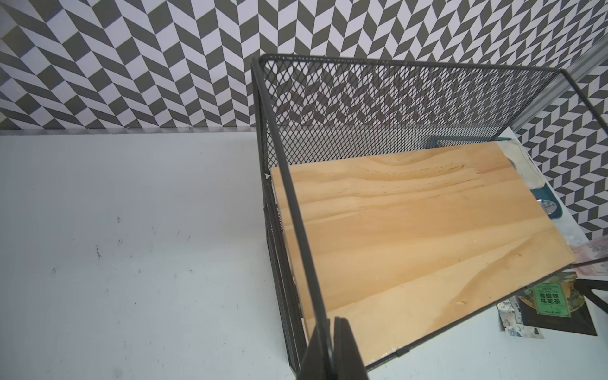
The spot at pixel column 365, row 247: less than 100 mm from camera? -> No
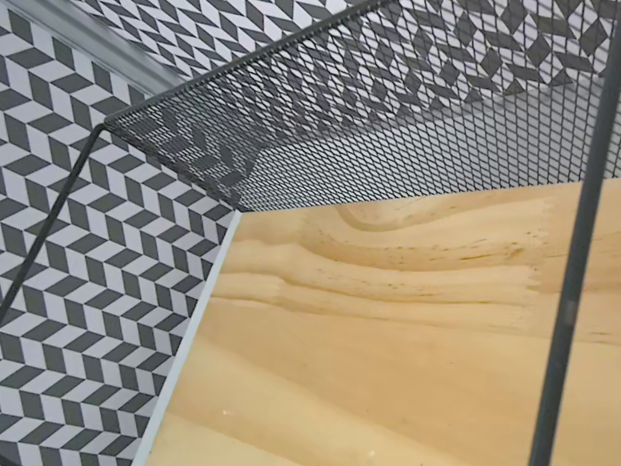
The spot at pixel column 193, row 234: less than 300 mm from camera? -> No
